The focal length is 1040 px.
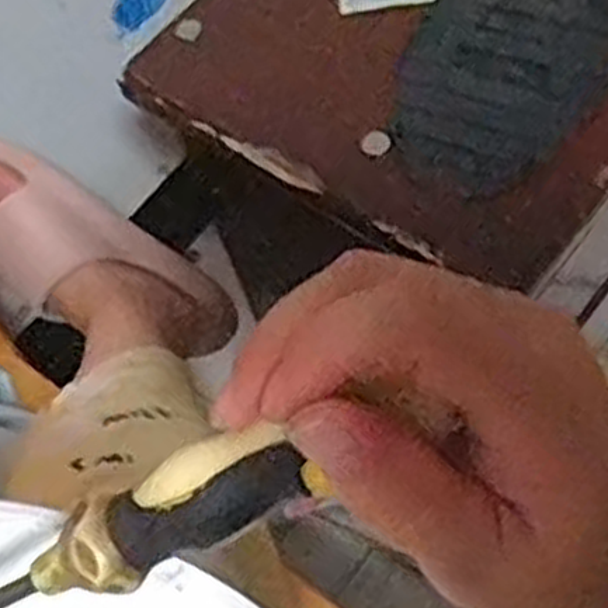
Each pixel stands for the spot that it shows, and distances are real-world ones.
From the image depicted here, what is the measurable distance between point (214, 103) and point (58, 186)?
0.494ft

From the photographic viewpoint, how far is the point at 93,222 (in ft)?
2.544

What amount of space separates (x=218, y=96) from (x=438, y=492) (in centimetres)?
50.7

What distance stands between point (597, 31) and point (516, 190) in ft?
0.400

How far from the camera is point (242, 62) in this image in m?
0.705

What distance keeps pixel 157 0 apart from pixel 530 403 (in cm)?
84.7

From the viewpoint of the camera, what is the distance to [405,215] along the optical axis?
0.636 m

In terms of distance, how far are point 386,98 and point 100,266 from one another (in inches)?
9.71

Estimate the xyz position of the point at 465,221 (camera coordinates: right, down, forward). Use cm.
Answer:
(9.9, -5.1, 63.6)

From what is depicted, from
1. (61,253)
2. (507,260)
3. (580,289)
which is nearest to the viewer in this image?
(507,260)

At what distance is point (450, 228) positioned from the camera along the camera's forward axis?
63.5 cm

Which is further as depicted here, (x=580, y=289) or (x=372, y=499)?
(x=580, y=289)

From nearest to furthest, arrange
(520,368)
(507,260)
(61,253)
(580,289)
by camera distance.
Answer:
1. (520,368)
2. (507,260)
3. (61,253)
4. (580,289)

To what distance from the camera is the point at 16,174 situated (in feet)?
2.467

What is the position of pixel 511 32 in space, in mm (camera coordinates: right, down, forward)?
(134, -175, 667)

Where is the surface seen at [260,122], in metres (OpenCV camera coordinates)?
(-0.028, -0.117, 0.676)

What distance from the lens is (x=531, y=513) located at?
226 millimetres

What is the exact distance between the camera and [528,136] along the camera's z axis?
64.4cm

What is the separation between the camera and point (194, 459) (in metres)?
0.247

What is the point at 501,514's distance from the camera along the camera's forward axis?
8.92 inches

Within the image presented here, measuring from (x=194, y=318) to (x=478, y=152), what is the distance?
270mm

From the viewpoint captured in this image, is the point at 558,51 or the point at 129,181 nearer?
the point at 558,51

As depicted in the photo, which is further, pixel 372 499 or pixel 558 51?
pixel 558 51
